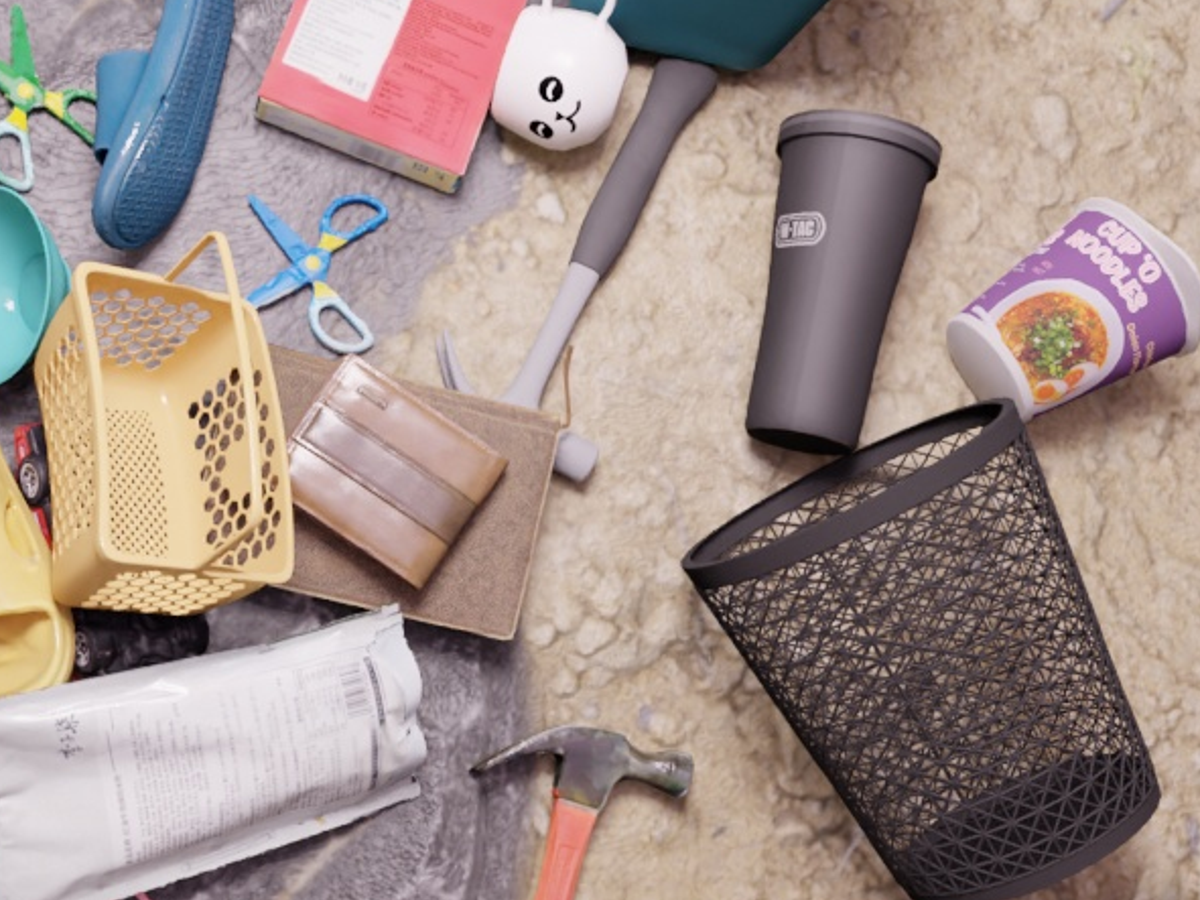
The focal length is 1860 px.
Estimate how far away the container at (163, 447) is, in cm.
104.7
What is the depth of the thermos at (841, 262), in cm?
121.0
